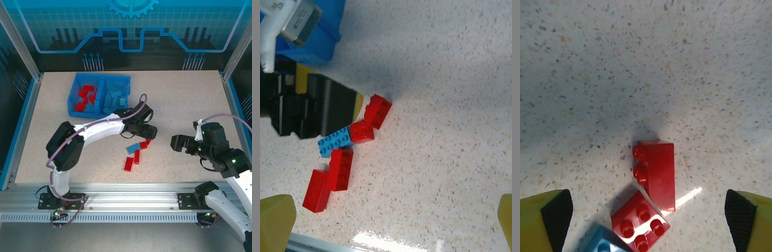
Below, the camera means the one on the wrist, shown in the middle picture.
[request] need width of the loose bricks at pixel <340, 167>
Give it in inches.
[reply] 1.4in.
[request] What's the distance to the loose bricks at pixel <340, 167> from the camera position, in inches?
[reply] 12.5in.
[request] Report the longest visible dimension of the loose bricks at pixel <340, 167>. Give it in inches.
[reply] 2.5in.
